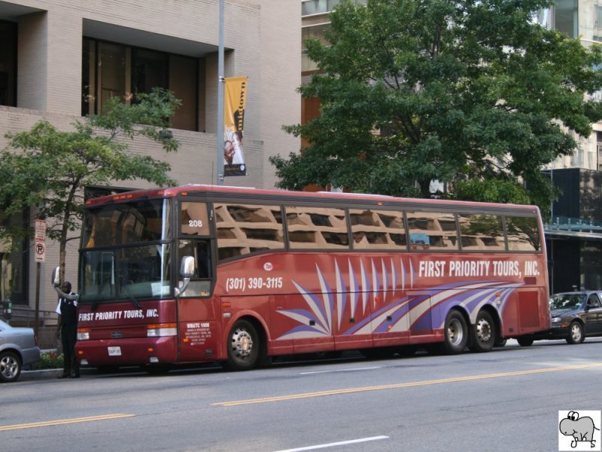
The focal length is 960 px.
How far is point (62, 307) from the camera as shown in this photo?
741 inches

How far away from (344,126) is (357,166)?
1.24 meters

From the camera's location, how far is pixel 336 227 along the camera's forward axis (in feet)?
66.7

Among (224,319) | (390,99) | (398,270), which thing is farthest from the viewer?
(390,99)

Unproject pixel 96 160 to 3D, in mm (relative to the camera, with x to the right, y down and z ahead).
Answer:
(-4474, -1442, 21125)

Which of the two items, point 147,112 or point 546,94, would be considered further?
point 546,94

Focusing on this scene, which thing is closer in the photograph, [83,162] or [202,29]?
[83,162]

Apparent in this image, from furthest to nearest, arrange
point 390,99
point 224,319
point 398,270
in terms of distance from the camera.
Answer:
point 390,99, point 398,270, point 224,319

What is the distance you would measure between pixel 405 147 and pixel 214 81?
6.68 meters

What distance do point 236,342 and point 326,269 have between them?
108 inches

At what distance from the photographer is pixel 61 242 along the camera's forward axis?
69.4 feet

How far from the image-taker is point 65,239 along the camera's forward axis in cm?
2114

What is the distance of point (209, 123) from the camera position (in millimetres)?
30625

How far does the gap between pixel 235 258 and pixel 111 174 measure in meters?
4.21

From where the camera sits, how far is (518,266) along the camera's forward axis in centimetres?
2450

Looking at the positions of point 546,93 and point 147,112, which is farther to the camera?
point 546,93

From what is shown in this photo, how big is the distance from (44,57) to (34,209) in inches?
169

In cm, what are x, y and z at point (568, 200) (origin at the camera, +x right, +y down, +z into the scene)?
(1266, -123, 4566)

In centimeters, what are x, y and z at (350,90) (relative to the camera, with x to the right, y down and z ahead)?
(138, -381, 2706)

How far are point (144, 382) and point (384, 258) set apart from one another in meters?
6.93

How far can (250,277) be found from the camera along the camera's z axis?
60.7 feet

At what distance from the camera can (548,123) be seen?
2705 cm

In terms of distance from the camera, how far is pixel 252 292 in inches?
730
